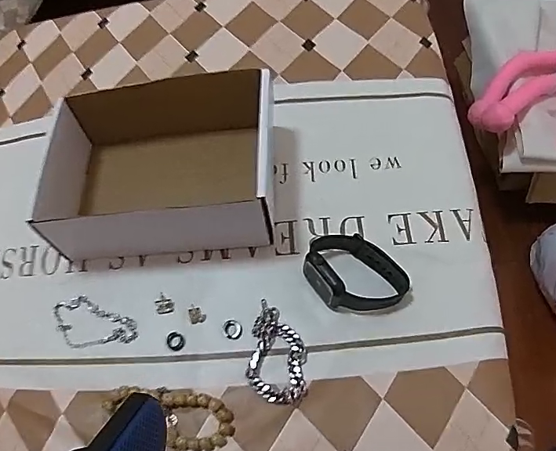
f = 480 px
Along the camera's viewing axis, pixel (270, 32) is 485mm out.
Pixel (319, 171) lies at roughly 401mm from the camera.
As for pixel (361, 363) and pixel (116, 99), the farther away is pixel (116, 99).
distance from pixel (212, 185) to pixel (270, 32) is roughly 194mm
The estimated distance from pixel (346, 376) to pixel (319, 171) is 169mm.
The range from the camera to pixel (346, 376) is 324mm.
In this image, the depth of pixel (328, 4) is roughly 500mm.
